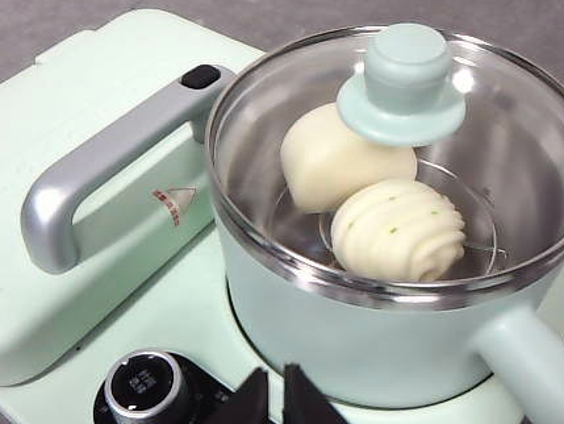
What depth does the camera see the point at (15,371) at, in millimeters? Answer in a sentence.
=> The camera is separated from the point at (15,371) by 261 mm.
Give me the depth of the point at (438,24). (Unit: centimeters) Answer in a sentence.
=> Measured from the camera, the point at (438,24) is 57.0 cm away.
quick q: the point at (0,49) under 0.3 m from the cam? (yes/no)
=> No
